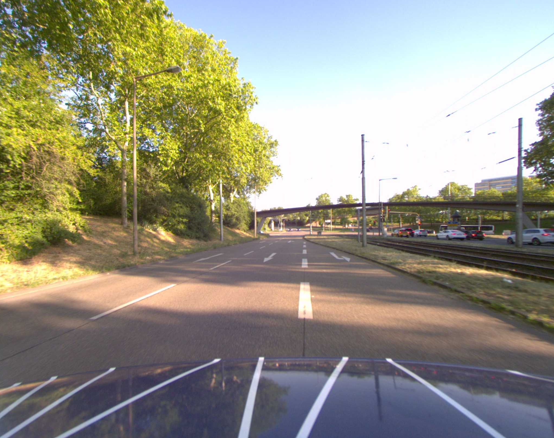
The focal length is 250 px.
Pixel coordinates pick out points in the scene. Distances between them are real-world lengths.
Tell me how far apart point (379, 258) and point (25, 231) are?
15681 mm

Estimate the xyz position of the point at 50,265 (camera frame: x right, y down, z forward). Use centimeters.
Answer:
(-935, 191, 954)

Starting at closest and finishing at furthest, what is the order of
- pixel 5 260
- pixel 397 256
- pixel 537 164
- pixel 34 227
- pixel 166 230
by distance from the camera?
pixel 5 260, pixel 34 227, pixel 397 256, pixel 166 230, pixel 537 164

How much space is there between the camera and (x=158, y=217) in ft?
75.9

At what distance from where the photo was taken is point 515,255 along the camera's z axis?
14281mm

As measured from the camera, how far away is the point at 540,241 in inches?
852

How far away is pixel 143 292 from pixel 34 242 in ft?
23.4

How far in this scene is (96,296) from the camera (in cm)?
647

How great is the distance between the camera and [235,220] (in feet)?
148

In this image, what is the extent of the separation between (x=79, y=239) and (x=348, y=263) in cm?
1308

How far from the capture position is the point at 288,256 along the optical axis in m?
16.2

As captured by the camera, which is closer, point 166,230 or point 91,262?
point 91,262

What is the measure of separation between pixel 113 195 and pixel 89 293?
1826cm

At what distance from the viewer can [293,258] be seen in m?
14.7

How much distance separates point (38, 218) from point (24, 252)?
7.44 ft

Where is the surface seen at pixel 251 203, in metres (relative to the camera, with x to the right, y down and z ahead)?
(-5.54, -3.13, 50.97)

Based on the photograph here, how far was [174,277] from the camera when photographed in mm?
9075

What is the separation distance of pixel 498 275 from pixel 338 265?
538cm

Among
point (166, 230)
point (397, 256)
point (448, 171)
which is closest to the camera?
point (397, 256)

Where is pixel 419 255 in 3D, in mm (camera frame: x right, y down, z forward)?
(7974, 2095, 14427)

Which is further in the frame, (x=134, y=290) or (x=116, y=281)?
(x=116, y=281)

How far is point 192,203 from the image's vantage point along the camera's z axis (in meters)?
26.2
